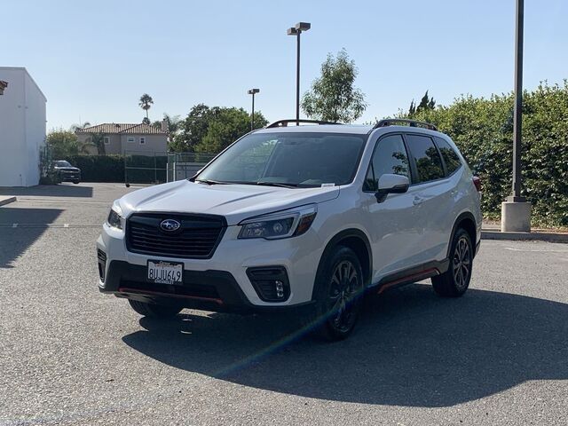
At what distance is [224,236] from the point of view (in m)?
4.93

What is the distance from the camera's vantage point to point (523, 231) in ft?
48.5

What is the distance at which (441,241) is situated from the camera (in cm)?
717

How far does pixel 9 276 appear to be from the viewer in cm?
831

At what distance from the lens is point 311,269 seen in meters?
5.14

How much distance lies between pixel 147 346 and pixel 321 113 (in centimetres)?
2384

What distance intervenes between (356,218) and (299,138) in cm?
134

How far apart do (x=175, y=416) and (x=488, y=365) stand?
2517 millimetres

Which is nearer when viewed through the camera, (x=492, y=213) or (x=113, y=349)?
(x=113, y=349)

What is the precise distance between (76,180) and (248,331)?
42930mm

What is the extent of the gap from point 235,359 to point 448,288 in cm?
338

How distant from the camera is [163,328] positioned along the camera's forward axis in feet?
19.6

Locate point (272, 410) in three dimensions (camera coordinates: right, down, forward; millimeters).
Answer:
(-68, 1219, 4117)

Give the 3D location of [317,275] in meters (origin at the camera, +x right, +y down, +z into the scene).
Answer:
(0.26, 0.49, 5.20)

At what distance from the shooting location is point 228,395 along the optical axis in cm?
436

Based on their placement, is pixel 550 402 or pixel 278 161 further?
pixel 278 161

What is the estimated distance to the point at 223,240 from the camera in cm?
493

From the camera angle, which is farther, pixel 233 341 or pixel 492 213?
pixel 492 213

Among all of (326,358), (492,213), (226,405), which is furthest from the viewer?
(492,213)

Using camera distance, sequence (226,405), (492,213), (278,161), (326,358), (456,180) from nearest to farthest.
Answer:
(226,405), (326,358), (278,161), (456,180), (492,213)

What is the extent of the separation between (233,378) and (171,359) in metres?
0.64

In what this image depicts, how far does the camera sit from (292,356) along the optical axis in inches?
207

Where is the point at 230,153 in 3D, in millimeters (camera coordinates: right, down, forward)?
(-554, -618, 6879)
